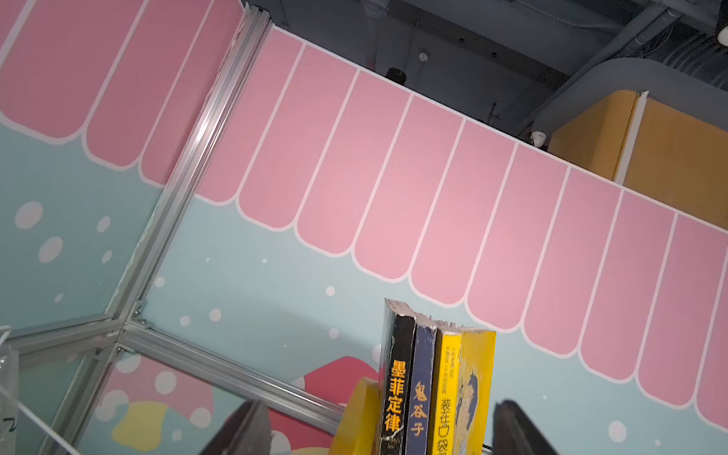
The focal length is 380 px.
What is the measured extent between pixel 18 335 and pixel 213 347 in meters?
0.24

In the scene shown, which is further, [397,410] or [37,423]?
[37,423]

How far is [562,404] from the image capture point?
0.63 metres

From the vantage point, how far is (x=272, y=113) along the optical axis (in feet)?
2.13

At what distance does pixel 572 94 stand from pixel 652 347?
2111 millimetres

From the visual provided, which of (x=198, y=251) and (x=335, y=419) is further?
(x=198, y=251)

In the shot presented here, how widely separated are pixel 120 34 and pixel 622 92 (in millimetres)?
2390

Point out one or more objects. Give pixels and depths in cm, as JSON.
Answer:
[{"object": "yellow cartoon book", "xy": [458, 425], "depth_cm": 24.9}]

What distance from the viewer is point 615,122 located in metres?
1.98

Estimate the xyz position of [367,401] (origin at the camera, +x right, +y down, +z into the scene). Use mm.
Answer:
(4, 129, 307)

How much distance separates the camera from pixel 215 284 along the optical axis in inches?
24.57

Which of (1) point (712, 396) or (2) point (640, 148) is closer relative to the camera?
(1) point (712, 396)

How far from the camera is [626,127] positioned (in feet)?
6.37

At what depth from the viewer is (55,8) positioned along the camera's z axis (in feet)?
1.10

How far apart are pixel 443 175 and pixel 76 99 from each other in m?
0.51

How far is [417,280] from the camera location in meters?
0.64

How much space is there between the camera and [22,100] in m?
0.34

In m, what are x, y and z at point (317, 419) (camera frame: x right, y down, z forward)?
(-0.069, 0.272, 0.588)
